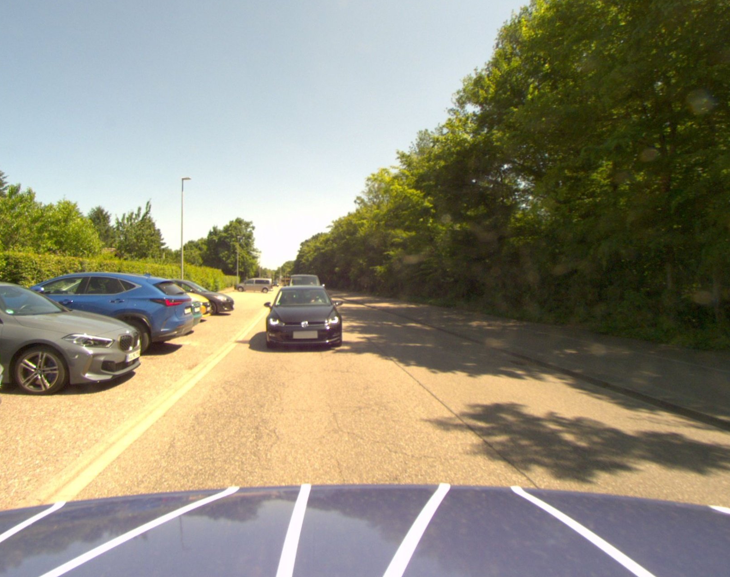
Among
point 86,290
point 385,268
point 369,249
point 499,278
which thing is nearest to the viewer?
point 86,290

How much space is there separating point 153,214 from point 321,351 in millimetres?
23595

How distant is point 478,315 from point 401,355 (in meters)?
12.8

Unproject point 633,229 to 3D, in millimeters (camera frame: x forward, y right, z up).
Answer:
(12852, 7451, 1697)

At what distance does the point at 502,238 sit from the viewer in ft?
75.4

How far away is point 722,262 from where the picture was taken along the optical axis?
9.25 meters

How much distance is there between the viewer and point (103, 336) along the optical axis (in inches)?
217

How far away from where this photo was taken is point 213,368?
7.78 m

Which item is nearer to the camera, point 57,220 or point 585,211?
point 57,220

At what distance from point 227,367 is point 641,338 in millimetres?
11086

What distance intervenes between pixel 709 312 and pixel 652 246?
2.14 meters

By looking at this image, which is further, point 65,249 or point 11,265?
point 65,249

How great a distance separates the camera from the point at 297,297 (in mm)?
10436

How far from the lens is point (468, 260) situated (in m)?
21.9

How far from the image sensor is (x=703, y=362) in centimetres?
1023

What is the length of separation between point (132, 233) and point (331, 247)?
49.3 metres

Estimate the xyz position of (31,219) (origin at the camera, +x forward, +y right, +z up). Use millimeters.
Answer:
(12945, -11896, 2448)

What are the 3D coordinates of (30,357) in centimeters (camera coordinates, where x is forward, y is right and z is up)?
(485, -443, -92)

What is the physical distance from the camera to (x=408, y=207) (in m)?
32.2

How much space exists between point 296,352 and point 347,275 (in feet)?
197

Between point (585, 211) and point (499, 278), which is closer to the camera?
point (585, 211)

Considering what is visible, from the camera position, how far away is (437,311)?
2480 centimetres

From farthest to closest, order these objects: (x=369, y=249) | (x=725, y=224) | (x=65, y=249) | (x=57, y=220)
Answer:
(x=369, y=249), (x=65, y=249), (x=57, y=220), (x=725, y=224)
